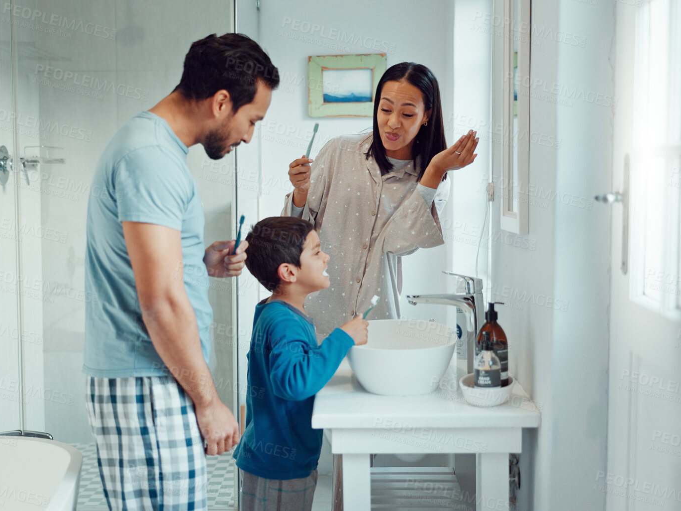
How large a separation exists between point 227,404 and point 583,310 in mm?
1199

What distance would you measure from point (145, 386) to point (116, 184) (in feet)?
1.07

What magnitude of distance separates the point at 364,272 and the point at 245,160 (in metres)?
0.68

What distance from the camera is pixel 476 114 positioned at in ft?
8.82

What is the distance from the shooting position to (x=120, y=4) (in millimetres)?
1928

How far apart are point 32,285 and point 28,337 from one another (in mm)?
166

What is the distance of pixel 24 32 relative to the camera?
195 cm

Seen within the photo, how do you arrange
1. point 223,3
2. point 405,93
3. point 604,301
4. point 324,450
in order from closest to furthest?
point 604,301
point 405,93
point 223,3
point 324,450

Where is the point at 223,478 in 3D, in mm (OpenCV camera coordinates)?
(-380, 722, 2146)

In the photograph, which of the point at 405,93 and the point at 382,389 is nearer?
the point at 382,389

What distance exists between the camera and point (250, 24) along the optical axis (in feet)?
8.27

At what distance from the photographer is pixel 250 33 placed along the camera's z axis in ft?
8.41

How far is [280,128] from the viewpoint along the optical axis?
285 centimetres

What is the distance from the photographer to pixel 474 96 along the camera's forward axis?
8.70ft

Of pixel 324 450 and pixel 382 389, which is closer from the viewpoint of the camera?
pixel 382 389

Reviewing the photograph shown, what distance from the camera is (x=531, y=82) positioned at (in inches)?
53.2

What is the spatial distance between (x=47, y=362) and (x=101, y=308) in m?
1.19

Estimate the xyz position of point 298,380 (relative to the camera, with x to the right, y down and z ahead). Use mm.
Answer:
(-79, 233, 1244)

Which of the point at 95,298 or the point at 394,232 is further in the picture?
the point at 394,232

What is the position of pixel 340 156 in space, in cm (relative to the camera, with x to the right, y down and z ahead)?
(0, -26, 180)

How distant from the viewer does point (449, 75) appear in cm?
274

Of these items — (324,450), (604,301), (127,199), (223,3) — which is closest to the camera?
(127,199)

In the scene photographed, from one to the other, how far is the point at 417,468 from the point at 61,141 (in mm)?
1421
